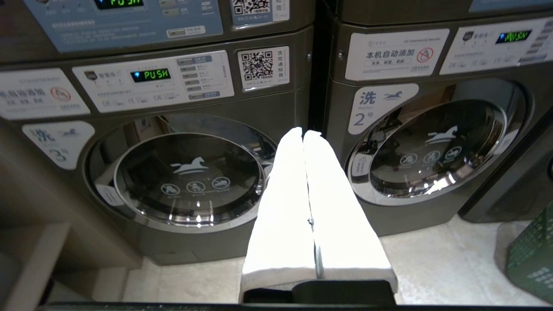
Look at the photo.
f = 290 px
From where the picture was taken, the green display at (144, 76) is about 54.1 cm away.
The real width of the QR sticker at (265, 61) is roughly 9.9 cm.
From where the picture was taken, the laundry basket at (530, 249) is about 105.8 cm away.
